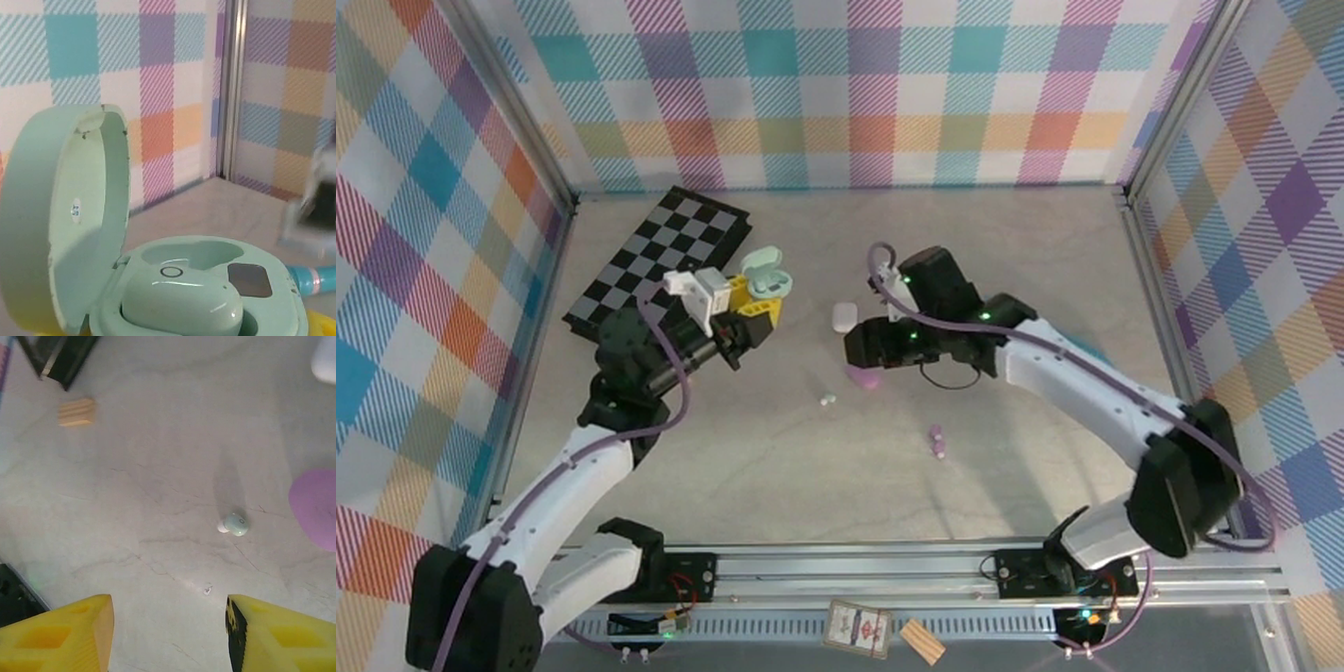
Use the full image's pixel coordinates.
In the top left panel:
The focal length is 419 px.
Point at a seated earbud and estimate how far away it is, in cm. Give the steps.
Position in the image: (182, 309)
Edge pixels: (125, 292), (243, 314)
Apparent size = sqrt((243 - 125)^2 + (314 - 292)^2) = 120 px
Actual size: about 2.0 cm
Distance = focal length * actual size / apparent size = 419 * 2.0 / 120 = 7.0 cm
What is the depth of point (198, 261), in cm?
10.3
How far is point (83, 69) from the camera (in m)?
0.630
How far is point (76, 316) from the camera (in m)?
0.070
